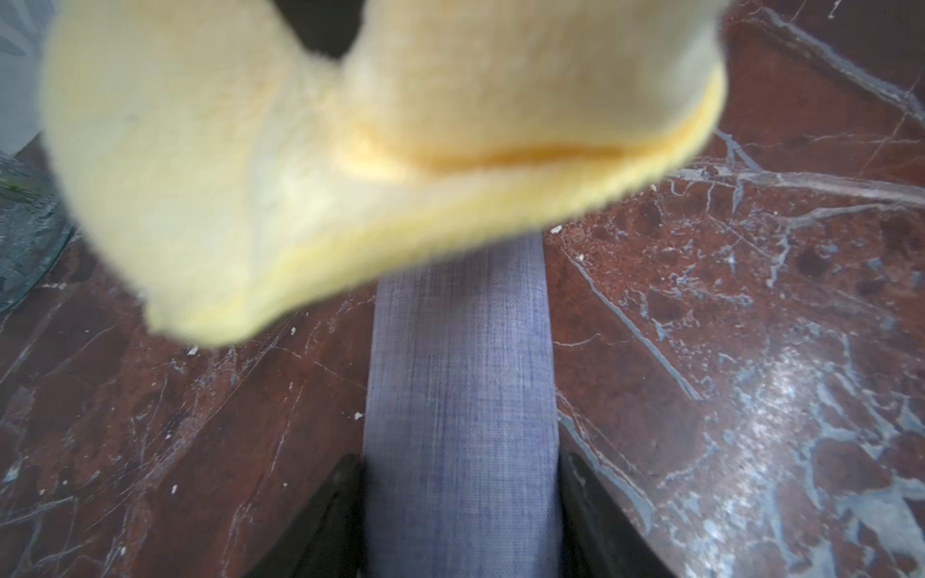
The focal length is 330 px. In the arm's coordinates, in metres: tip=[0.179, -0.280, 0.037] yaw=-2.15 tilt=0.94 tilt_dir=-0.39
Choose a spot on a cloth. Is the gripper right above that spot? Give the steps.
Cloth: pixel (460, 446)
Going straight down, the gripper lands at: (461, 471)
Offset right in the image ≈ 0.004 m
Offset up in the image ≈ 0.006 m
Image right, in the arm's axes = (cos(yaw), sin(yaw)) = (cos(-2.15), sin(-2.15)) = (-0.547, -0.837)
Image up, in the arm's axes = (-sin(yaw), cos(yaw)) = (0.837, -0.547)
Move = offset right · image right + offset up · image up = 0.004 · (-0.547, -0.837) + 0.006 · (0.837, -0.547) = (0.003, -0.007) m
New position = tip + move = (0.179, -0.280) + (0.003, -0.007) = (0.182, -0.287) m
Distance to move = √(0.003² + (-0.007)²) = 0.008 m
Lined up (within 0.02 m)? 0.008 < 0.02, so yes
